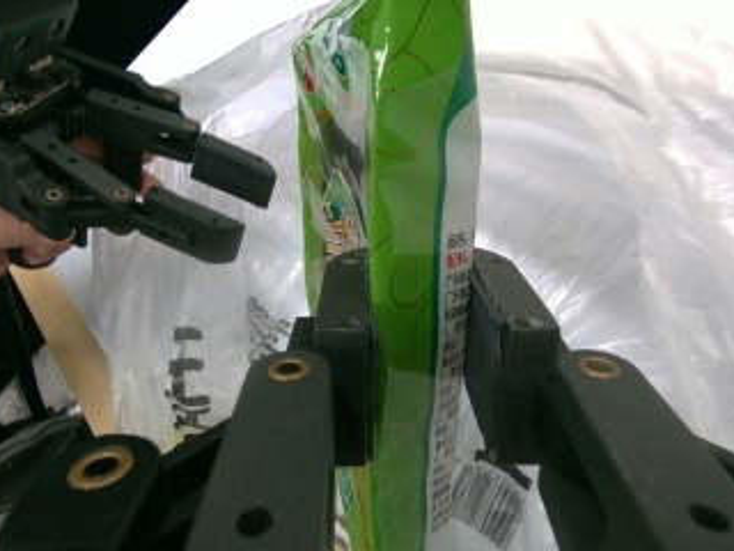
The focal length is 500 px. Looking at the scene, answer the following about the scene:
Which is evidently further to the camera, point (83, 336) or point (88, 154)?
point (83, 336)

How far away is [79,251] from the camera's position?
0.414m

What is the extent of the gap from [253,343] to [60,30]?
161 millimetres

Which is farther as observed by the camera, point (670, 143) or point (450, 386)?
point (670, 143)

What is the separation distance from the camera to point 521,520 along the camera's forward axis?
172 mm

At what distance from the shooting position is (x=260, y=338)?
0.255 m

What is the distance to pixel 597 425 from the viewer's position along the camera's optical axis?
0.195 feet

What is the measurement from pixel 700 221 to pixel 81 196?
0.236 metres

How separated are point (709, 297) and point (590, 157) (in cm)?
8.0

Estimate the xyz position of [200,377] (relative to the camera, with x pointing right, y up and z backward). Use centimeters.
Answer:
(-7.8, -4.8, -23.7)

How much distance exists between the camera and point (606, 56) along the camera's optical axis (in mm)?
240

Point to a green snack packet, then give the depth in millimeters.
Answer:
[407, 138], 73 millimeters

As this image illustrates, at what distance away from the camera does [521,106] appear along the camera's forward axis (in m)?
0.250

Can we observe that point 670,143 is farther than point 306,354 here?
Yes

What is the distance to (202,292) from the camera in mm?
267

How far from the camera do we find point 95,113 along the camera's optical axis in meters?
0.226

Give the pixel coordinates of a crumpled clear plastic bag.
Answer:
(680,207)

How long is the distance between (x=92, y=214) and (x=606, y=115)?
0.223 m

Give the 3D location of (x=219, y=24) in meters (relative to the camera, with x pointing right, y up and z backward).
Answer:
(-0.130, 0.221, -0.441)
